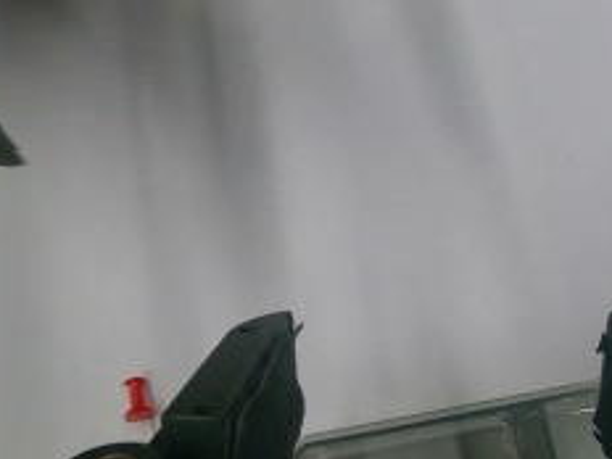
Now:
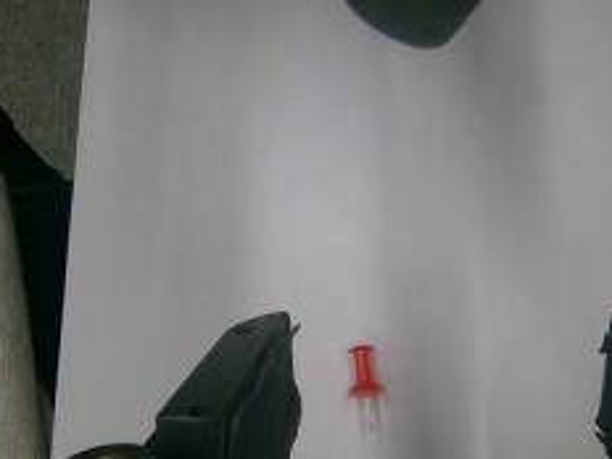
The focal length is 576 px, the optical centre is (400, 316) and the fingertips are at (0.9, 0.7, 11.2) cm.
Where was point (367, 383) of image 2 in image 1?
[140, 408]
